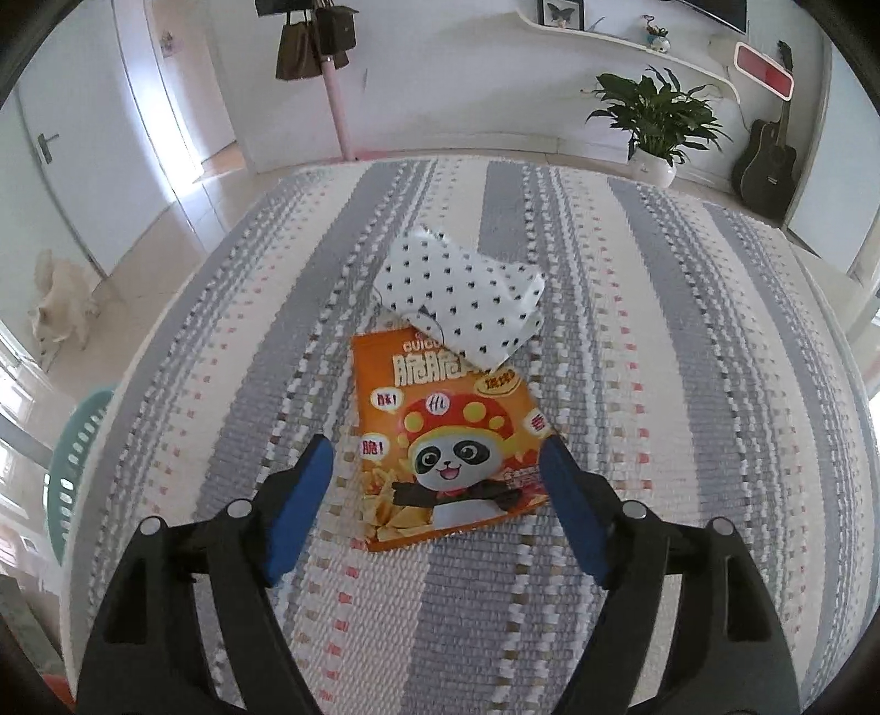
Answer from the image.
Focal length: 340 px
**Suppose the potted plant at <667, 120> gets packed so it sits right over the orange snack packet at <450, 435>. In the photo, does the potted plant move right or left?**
left

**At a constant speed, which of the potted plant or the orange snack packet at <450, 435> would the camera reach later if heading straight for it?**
the potted plant

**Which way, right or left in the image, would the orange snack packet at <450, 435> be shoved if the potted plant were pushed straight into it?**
left

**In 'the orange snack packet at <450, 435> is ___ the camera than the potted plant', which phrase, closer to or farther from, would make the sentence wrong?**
farther from

